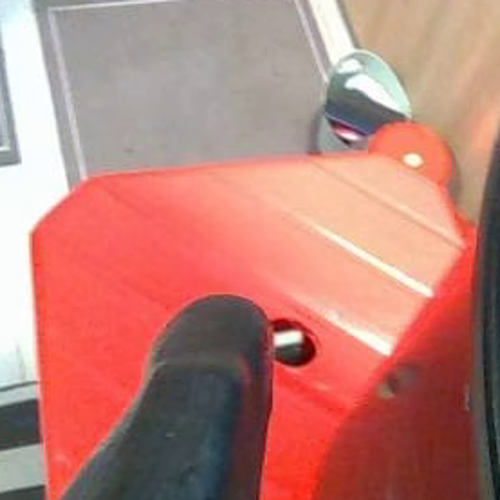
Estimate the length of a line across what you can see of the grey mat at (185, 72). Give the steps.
Real span ≈ 41.7 cm
Endpoints: (52, 92), (325, 53)
Span in pixels = √((325 - 52)² + (92 - 53)²) = 276 px
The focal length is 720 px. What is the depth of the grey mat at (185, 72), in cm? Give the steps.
Distance from the camera = focal length · real span / span in pixels = 720 · 41.7 / 276 = 108.8 cm
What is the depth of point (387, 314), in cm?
46.8
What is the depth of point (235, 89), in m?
1.099
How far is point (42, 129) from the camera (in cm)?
101.6
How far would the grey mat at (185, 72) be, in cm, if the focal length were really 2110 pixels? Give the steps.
Distance from the camera = focal length · real span / span in pixels = 2110 · 41.7 / 276 = 318.8 cm
